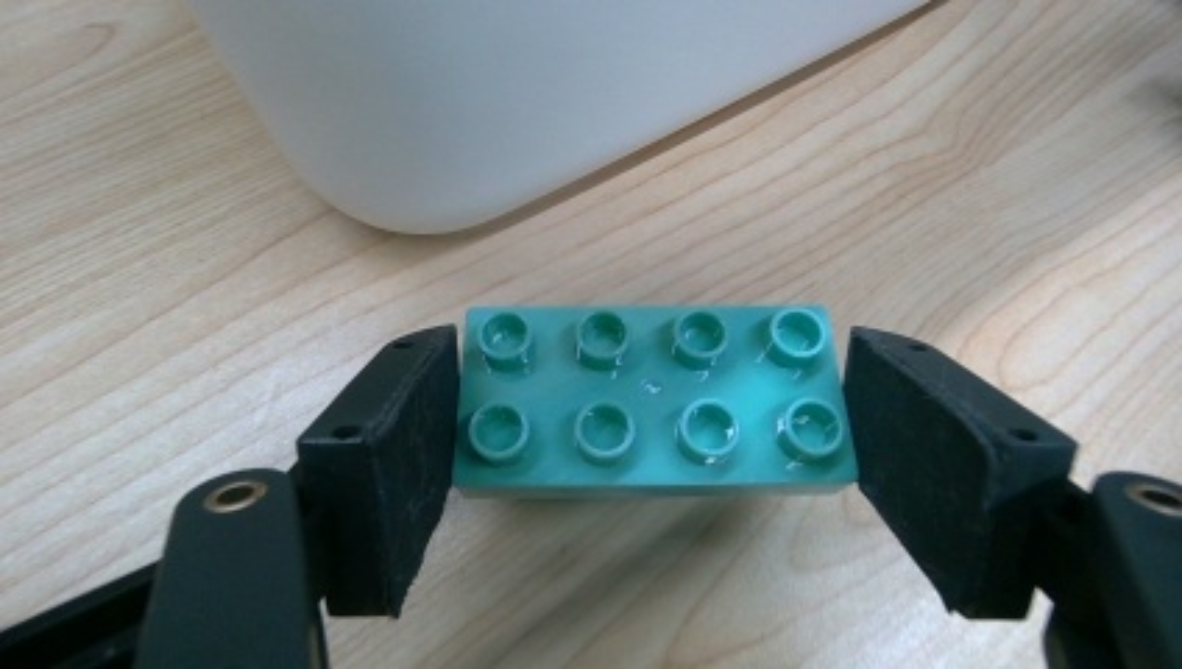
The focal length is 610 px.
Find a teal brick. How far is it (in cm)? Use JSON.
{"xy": [628, 400], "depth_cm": 9.2}
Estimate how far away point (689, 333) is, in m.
0.097
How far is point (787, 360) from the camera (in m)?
0.093
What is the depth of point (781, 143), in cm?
16.6
